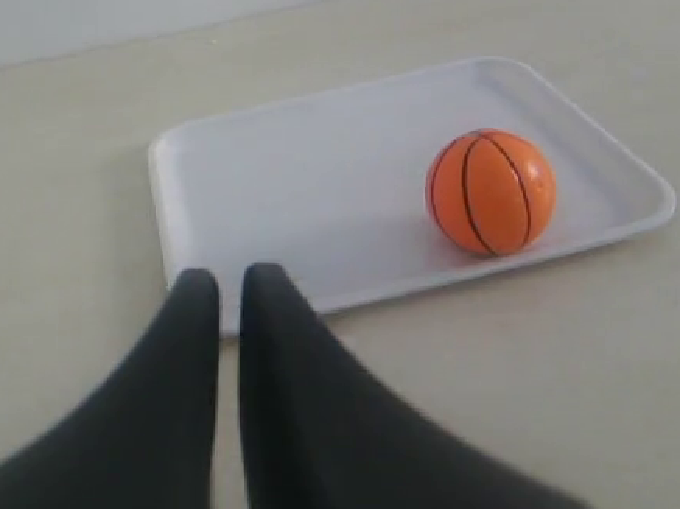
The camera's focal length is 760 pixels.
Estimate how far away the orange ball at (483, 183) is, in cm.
35.3
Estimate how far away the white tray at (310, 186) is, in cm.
44.1
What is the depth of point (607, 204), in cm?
40.7
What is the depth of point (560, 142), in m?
0.462
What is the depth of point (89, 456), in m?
0.065
